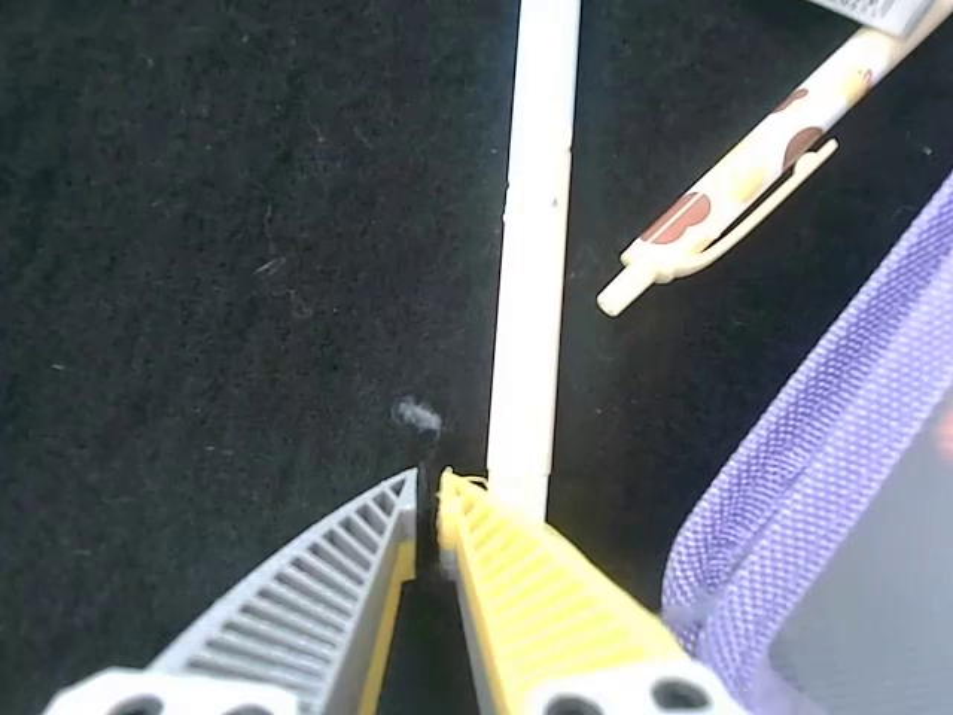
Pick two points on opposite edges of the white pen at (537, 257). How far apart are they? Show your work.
Real size ~ 1.2 cm
Edges: (502, 255), (563, 259)
Apparent size = sqrt((563 - 502)**2 + (259 - 255)**2) = 61 px
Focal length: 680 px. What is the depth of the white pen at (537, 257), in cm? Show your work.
Distance = focal length * real size / apparent size = 680 * 1.2 / 61 = 13.4 cm
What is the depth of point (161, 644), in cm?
12.5
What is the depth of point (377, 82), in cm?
13.9
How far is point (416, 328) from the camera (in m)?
0.134
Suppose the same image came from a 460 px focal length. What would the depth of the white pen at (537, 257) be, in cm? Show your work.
Distance = focal length * real size / apparent size = 460 * 1.2 / 61 = 9.0 cm
